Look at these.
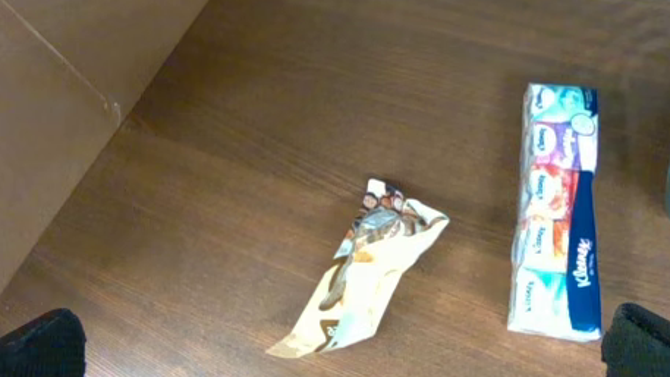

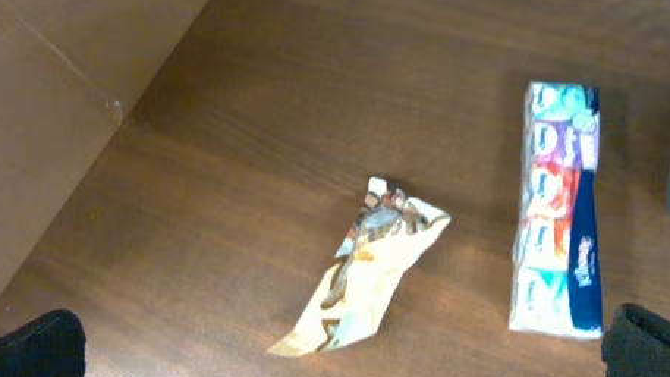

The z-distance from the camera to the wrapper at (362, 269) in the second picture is 47 cm.
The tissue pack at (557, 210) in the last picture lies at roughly 45 cm from the camera.
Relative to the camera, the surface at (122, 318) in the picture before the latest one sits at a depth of 56 cm.
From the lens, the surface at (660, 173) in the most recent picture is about 50 cm away.
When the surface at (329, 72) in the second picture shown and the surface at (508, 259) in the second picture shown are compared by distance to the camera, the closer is the surface at (508, 259) in the second picture shown.
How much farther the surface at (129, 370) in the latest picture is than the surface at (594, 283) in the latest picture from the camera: 12 cm.
